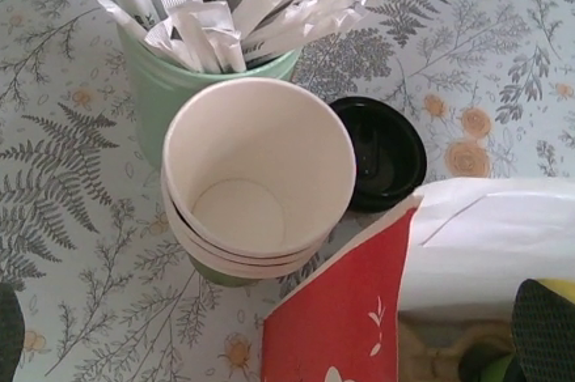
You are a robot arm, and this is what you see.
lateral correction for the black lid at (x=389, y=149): Right
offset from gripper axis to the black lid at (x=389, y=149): Right 10 centimeters, down 13 centimeters
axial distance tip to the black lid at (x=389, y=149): 28 centimeters
